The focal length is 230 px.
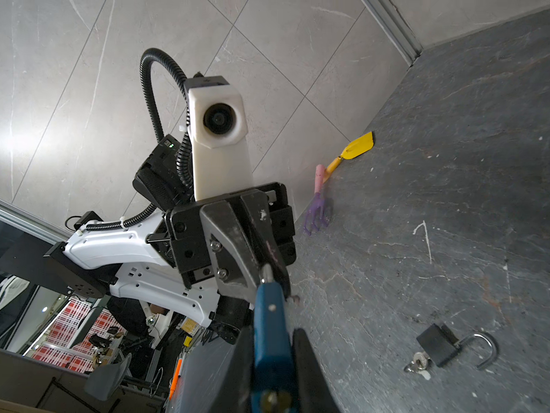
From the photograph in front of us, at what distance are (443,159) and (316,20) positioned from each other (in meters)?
0.495

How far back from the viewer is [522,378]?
20.6 cm

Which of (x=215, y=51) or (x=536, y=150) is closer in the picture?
(x=536, y=150)

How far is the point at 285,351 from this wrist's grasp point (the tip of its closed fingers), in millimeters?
22

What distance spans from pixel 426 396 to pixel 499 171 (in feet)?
0.909

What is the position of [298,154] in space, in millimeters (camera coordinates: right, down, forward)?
(74, -155, 734)

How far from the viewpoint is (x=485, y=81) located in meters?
0.401

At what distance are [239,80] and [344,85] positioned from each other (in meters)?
0.314

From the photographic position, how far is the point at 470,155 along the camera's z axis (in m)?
0.353

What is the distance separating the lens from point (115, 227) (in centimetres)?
33.3

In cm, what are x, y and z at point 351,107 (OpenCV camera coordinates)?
(23.8, -28.6, 71.8)

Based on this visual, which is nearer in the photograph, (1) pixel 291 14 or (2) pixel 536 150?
(2) pixel 536 150

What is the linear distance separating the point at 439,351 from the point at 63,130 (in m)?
0.879

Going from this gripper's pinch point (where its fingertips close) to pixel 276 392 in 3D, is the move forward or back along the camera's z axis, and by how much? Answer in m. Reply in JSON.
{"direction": "back", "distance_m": 0.031}

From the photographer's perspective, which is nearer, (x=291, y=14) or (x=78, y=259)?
(x=78, y=259)

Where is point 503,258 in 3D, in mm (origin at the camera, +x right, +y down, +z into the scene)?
(254, 54, 259)

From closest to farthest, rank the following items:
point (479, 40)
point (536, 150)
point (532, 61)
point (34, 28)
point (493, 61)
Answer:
point (536, 150) → point (532, 61) → point (493, 61) → point (479, 40) → point (34, 28)

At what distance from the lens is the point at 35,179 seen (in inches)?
24.58

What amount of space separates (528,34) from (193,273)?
605mm

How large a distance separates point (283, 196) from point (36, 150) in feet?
2.513

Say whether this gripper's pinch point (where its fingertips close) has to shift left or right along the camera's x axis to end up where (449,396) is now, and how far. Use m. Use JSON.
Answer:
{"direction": "right", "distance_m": 0.181}

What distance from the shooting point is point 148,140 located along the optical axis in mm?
645

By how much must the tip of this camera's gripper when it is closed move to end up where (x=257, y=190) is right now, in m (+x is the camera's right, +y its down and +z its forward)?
(-0.011, -0.062, 0.081)

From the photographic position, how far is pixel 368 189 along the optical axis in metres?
0.510

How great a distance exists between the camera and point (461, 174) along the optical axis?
0.350m

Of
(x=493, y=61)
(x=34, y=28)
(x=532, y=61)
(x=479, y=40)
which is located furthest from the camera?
(x=34, y=28)

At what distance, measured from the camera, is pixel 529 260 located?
0.241 metres
